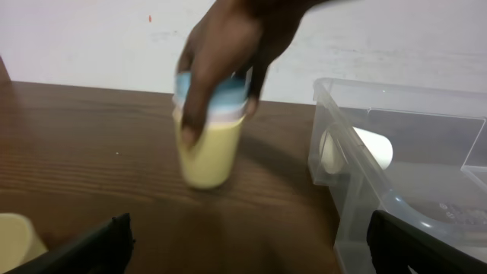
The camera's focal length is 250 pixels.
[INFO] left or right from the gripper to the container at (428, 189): Right
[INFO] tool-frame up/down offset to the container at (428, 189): 0.161 metres down
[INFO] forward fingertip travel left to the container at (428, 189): 0.229 metres
